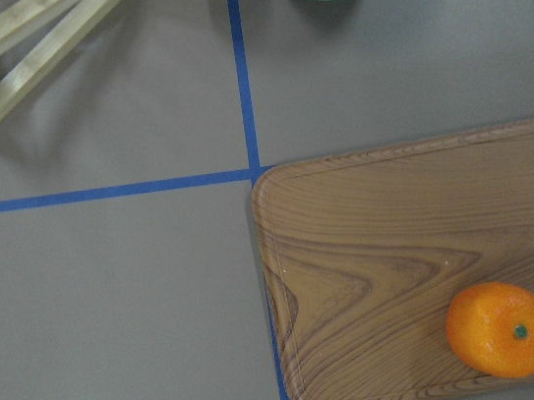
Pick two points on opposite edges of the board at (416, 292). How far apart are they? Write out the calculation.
True span: about 21.5 cm
Edge pixels: (389, 146), (436, 399)
Span in the image = sqrt((436 - 389)^2 + (399 - 146)^2) = 257 px
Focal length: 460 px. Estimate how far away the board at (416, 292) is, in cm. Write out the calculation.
Depth = focal length * true span / span in the image = 460 * 21.5 / 257 = 38.5 cm
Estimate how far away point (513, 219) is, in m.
0.39
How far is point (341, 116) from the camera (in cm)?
41.8
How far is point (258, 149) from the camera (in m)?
0.42
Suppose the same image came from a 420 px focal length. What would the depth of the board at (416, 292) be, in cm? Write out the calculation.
Depth = focal length * true span / span in the image = 420 * 21.5 / 257 = 35.1 cm
